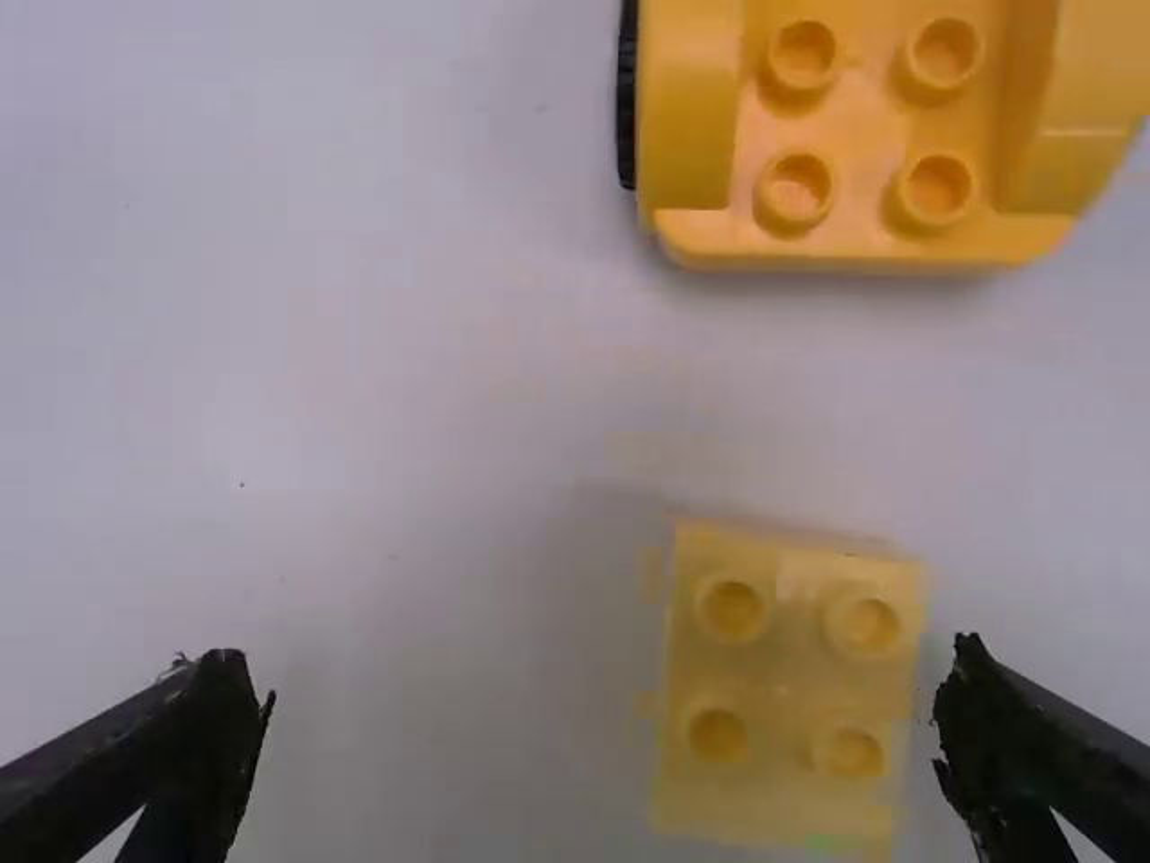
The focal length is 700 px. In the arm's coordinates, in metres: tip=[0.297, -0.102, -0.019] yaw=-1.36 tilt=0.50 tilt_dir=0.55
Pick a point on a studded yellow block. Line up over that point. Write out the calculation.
Studded yellow block: pixel (786, 691)
Spot straight below the gripper: (614, 655)
Offset right in the image ~ 0.025 m
Offset up in the image ~ 0.002 m
Image right, in the arm's axes = (cos(yaw), sin(yaw)) = (cos(-1.36), sin(-1.36)) = (0.209, -0.978)
Image up, in the arm's axes = (-sin(yaw), cos(yaw)) = (0.978, 0.209)
Move = offset right * image right + offset up * image up = 0.025 * (0.209, -0.978) + 0.002 * (0.978, 0.209) = (0.007, -0.024) m
New position = tip + move = (0.297, -0.102) + (0.007, -0.024) = (0.304, -0.126) m
Distance to move = sqrt(0.007**2 + (-0.024)**2) = 0.025 m
Lined up before moving (within 0.02 m)? 0.025 >= 0.02, so no
